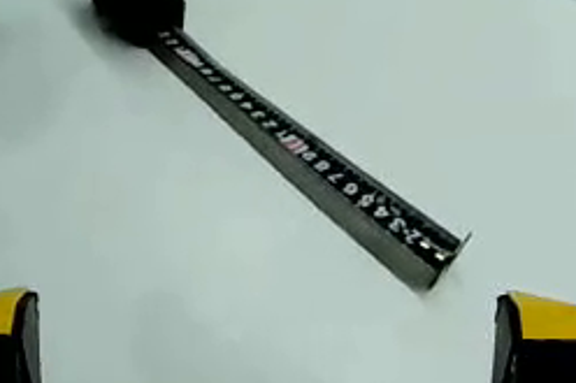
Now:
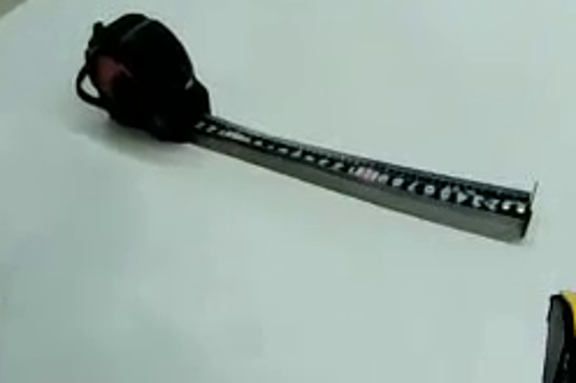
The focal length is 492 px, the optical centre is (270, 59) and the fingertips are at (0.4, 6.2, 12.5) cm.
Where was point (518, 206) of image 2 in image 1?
[439, 251]
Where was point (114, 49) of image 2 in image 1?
out of view
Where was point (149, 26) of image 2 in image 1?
out of view
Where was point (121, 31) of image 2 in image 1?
out of view
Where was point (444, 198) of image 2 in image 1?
[362, 205]
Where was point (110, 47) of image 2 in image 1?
out of view
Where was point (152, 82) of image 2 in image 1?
out of view
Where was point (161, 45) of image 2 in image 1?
out of view
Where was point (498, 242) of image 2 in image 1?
[400, 283]
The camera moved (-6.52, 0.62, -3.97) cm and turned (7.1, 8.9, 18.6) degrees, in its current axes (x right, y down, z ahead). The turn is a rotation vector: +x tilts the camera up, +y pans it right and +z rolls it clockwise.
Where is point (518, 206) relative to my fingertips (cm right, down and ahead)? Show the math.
Same point in image 1: (439, 251)
Lens distortion: too large to triangulate
Depth by eye: about 24.1 cm
Right of the camera: about 13.8 cm
Down from the camera: about 8.2 cm
From the fingertips = (right, down, depth) - fingertips = (13.8, 8.2, 24.1) - (0.4, 6.2, 12.5) = (13.4, 2.0, 11.6) cm
Between the fingers? no
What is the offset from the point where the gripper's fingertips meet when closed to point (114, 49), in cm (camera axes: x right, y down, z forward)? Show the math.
Same point in image 1: out of view, so can't triangulate
Depth by eye: about 33.0 cm
Right of the camera: about -10.8 cm
Down from the camera: about -0.6 cm
From the fingertips = (right, down, depth) - fingertips = (-10.8, -0.6, 33.0) - (0.4, 6.2, 12.5) = (-11.2, -6.8, 20.5) cm
Between the fingers? no
